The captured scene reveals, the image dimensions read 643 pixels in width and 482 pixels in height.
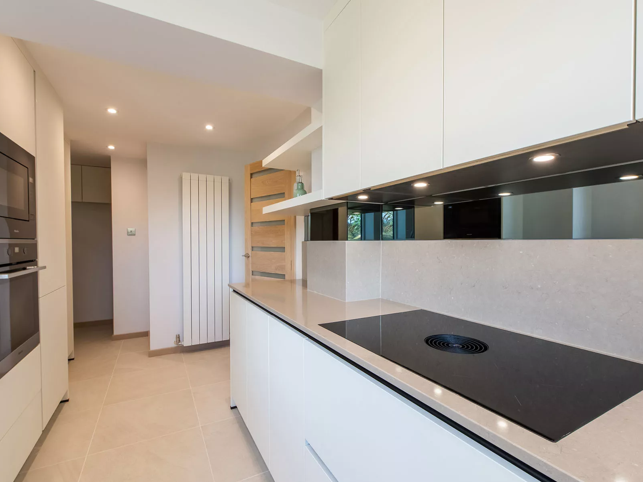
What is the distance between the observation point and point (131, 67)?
2.17 m

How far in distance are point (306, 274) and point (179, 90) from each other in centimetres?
184

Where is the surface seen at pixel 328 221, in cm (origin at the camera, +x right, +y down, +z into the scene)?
(6, -13, 205)

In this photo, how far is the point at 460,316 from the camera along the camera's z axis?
1.29 m

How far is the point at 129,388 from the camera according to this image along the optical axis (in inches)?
112

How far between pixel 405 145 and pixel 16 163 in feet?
6.90

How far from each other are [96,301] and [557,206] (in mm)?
5986

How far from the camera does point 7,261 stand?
162 cm

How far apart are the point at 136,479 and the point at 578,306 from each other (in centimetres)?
233

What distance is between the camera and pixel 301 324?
1.26 meters

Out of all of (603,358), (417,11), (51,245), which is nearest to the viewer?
(603,358)

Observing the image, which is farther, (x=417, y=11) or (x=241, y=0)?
(x=241, y=0)

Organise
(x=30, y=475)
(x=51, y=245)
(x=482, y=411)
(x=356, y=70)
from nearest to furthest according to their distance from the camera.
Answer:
(x=482, y=411) < (x=356, y=70) < (x=30, y=475) < (x=51, y=245)

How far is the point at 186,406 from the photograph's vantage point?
8.19 feet

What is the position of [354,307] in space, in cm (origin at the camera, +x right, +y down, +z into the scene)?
(18, 36, 159)

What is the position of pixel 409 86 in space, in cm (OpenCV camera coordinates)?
(31, -53, 102)

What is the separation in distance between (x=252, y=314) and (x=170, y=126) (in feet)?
7.92

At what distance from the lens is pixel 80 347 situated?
13.1 ft

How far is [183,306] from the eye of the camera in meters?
3.78

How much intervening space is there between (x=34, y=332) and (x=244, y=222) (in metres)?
2.23

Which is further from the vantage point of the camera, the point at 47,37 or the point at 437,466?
the point at 47,37

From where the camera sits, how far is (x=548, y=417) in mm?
536

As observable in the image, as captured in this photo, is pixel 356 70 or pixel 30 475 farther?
pixel 30 475
